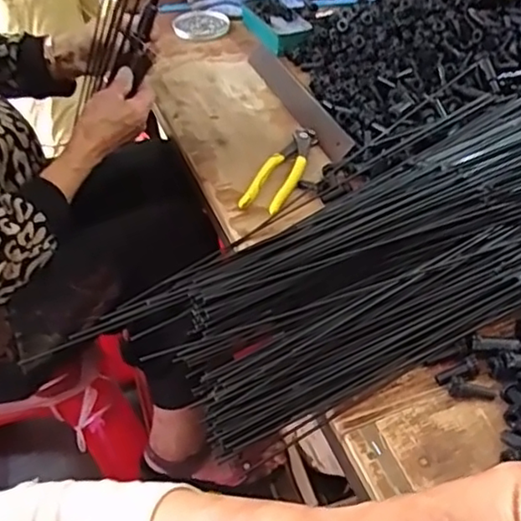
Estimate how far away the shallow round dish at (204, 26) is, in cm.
104.1
